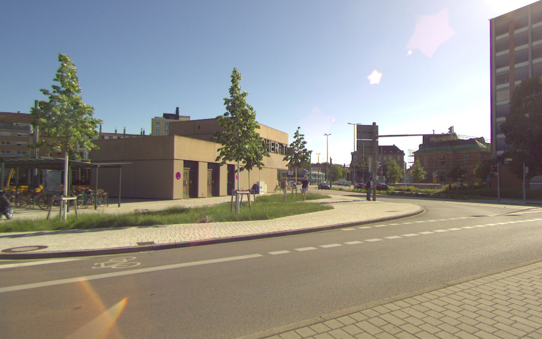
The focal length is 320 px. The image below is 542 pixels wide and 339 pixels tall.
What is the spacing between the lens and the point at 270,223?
1026 cm

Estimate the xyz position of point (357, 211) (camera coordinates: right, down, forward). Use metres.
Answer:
(3.80, 1.77, 13.94)

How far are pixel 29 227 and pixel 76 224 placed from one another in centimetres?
134

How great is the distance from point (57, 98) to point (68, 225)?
413cm

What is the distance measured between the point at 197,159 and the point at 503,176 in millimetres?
60598

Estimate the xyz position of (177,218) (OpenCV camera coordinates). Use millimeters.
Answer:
(-3381, 1722, 11627)

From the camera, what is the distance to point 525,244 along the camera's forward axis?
22.4 feet

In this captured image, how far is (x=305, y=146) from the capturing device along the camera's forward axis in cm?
2617

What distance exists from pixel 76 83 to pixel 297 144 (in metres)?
17.9

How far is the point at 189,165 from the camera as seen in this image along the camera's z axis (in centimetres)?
2541

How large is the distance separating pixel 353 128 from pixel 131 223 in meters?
19.8

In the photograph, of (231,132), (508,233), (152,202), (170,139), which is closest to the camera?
(508,233)

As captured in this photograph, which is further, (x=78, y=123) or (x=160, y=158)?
(x=160, y=158)

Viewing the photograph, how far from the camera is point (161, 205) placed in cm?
1757

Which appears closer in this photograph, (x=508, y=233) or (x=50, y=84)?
(x=508, y=233)

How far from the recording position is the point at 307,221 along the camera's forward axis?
34.9 feet

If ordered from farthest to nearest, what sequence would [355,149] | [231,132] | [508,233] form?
[355,149], [231,132], [508,233]

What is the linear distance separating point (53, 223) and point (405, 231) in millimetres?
10925

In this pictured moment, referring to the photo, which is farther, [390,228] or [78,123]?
[78,123]

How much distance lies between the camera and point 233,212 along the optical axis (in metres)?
12.2

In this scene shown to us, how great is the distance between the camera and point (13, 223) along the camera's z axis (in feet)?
33.4

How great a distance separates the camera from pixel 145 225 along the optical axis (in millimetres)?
10193

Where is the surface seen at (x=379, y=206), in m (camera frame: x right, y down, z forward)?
(5.89, 1.90, 17.25)
